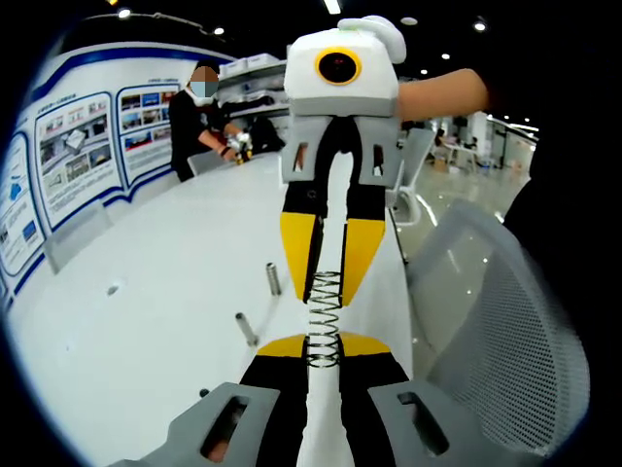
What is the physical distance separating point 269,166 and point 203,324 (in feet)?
3.56

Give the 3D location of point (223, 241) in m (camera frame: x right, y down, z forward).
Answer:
(-0.222, 0.007, 0.455)

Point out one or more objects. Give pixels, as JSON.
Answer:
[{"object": "grey mesh chair", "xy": [505, 322]}, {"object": "spring", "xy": [323, 315]}]

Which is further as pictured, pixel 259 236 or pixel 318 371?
pixel 259 236

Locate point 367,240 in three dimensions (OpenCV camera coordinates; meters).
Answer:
(0.027, 0.001, 0.105)

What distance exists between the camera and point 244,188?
0.82 metres

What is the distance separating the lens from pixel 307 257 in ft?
0.35

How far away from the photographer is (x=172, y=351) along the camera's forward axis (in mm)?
207

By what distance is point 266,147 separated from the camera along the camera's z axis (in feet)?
6.88

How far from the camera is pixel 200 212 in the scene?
619mm

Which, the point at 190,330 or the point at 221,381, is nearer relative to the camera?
the point at 221,381

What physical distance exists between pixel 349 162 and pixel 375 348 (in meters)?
1.21

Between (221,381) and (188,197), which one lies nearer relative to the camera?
(221,381)

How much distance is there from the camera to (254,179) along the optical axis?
3.037 feet

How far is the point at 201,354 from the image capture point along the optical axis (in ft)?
0.70

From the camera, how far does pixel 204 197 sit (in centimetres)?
75.3

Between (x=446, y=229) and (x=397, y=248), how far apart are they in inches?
5.34

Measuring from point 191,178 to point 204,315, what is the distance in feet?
3.94
